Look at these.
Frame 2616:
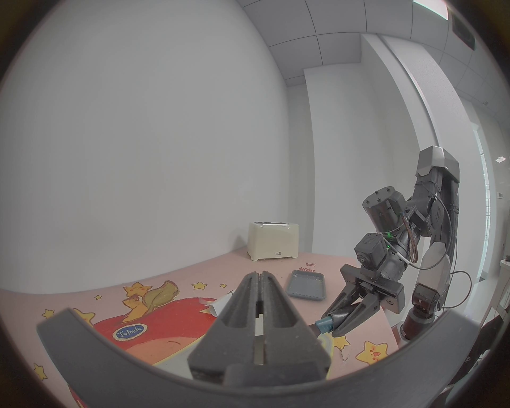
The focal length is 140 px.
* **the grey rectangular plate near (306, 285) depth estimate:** 14.3 inches
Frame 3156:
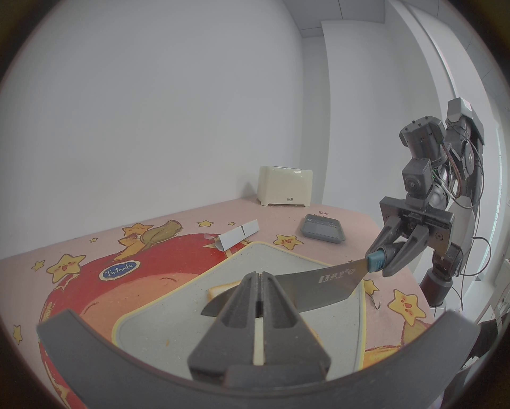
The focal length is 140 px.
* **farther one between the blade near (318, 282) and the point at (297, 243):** The point at (297, 243)
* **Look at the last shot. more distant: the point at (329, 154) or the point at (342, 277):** The point at (329, 154)
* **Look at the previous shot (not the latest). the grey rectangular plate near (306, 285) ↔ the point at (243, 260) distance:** 11.3 inches
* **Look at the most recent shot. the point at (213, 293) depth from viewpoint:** 5.2 inches
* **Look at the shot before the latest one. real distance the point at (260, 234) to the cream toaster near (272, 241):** 2.4 inches
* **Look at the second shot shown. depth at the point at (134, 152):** 10.2 inches
